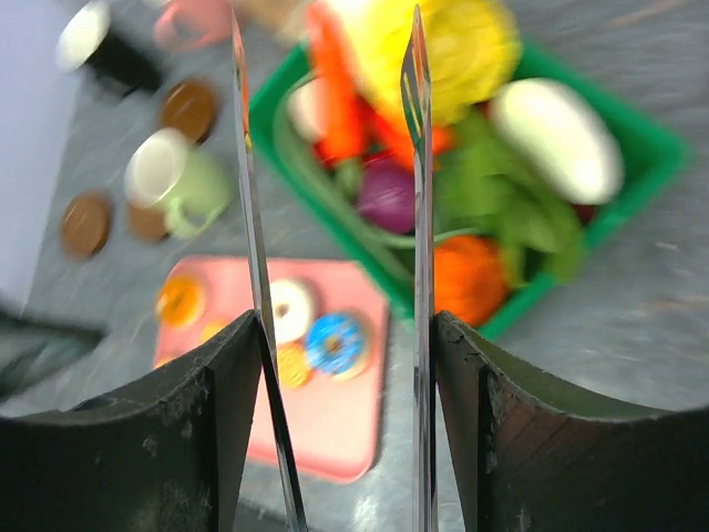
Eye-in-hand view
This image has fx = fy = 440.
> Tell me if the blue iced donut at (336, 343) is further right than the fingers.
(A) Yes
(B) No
(B) No
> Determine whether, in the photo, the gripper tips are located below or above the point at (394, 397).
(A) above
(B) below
(A) above
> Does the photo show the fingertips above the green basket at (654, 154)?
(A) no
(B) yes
(A) no
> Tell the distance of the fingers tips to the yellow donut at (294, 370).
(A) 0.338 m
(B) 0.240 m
(A) 0.338 m
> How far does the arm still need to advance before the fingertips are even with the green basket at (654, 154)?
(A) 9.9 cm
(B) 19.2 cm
(B) 19.2 cm
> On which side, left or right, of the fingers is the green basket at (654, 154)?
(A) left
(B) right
(B) right
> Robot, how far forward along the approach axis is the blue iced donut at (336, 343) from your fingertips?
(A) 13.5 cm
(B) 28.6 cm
(A) 13.5 cm
